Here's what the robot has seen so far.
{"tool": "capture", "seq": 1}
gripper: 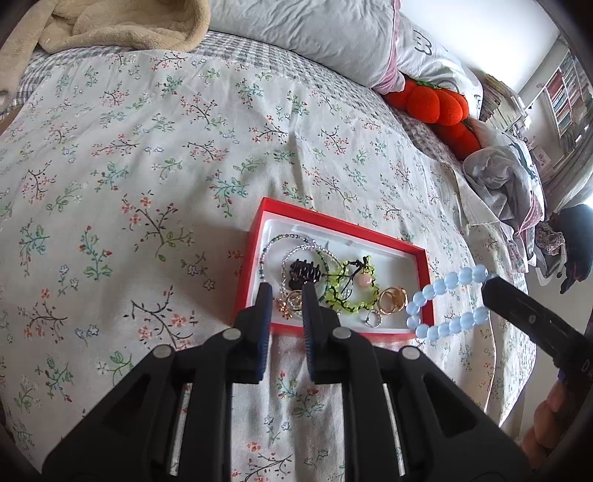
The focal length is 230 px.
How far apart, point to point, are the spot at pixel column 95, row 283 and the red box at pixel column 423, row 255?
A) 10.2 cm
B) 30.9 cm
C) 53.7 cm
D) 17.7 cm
B) 30.9 cm
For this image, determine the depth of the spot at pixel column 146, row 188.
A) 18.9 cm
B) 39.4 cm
A) 18.9 cm
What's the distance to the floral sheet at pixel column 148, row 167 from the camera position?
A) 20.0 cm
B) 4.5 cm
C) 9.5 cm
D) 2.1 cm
A) 20.0 cm
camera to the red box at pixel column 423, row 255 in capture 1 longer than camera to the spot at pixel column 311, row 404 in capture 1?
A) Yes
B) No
A) Yes
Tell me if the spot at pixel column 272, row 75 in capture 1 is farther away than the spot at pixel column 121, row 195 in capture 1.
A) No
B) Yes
B) Yes
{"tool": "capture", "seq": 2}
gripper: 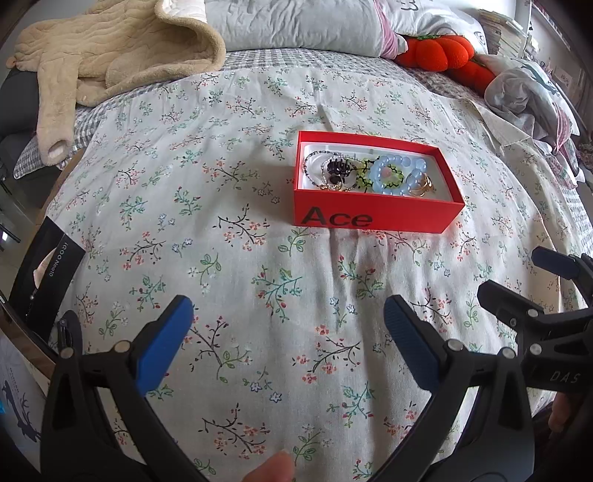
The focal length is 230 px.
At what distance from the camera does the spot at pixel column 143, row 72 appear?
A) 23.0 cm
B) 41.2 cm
B) 41.2 cm
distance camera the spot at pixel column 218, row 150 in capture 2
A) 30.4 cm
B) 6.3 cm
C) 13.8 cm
A) 30.4 cm
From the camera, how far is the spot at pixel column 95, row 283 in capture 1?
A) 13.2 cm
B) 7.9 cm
A) 13.2 cm
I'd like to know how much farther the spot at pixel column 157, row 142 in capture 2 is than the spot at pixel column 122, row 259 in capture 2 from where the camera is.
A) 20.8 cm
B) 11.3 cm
B) 11.3 cm
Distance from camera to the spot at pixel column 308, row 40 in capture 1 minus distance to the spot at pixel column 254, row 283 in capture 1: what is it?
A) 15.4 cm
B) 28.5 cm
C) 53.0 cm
B) 28.5 cm
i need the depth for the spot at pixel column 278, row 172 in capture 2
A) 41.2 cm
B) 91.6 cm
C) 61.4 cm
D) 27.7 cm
D) 27.7 cm
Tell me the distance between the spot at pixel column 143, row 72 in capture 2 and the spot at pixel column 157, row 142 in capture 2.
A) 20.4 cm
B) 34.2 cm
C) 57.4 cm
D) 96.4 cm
B) 34.2 cm
